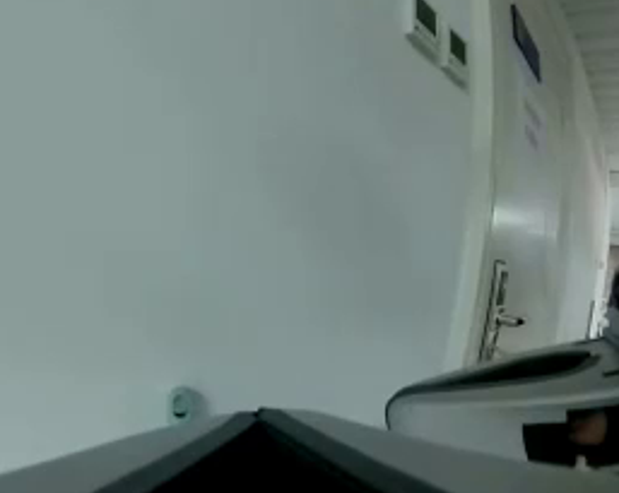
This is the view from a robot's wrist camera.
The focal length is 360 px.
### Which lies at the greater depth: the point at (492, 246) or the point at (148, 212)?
That would be the point at (492, 246).

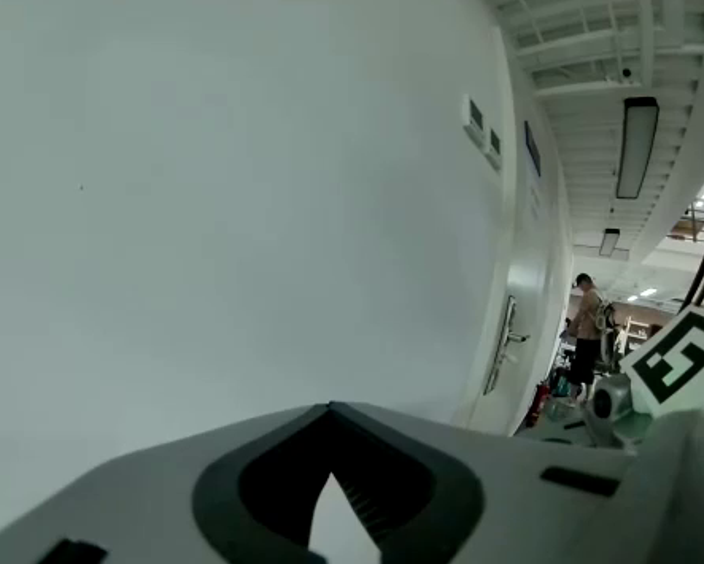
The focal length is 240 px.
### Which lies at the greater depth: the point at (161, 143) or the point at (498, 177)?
That would be the point at (498, 177).

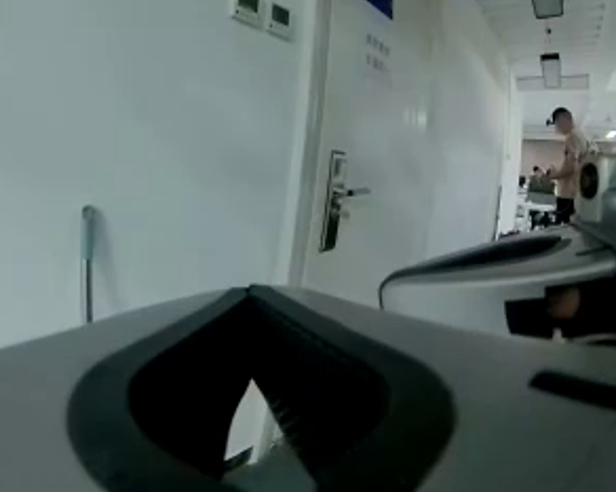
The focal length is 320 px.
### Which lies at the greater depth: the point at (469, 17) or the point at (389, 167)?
That would be the point at (469, 17).

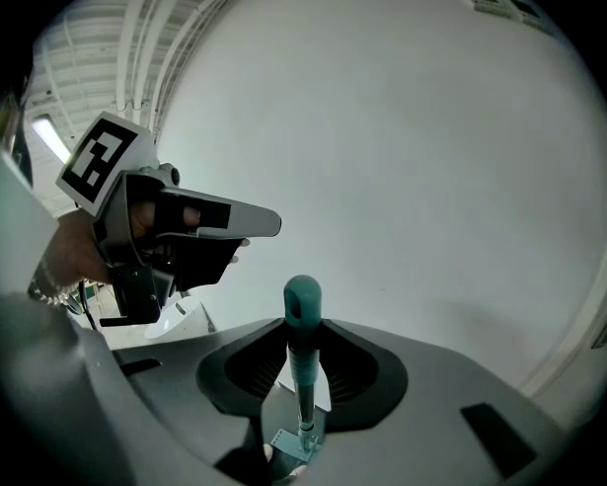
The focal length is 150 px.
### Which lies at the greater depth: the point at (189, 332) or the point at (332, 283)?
That would be the point at (189, 332).

